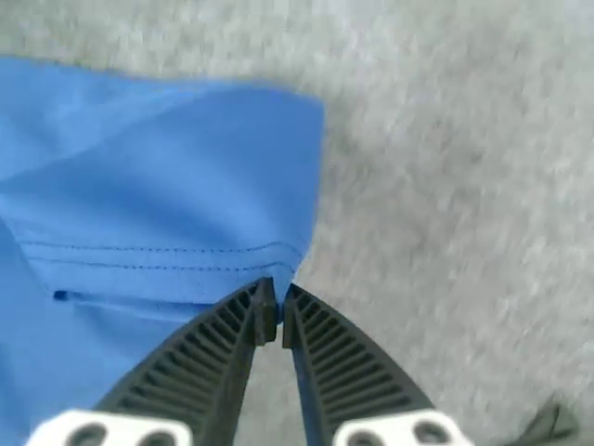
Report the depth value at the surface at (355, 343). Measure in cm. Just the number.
10.3
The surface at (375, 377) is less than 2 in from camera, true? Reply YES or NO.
NO.
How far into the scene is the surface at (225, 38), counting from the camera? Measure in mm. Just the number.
202
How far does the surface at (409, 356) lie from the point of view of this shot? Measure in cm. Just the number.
23.9
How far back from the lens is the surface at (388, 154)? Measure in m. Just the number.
0.223
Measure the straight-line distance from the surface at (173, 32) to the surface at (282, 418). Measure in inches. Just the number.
8.1
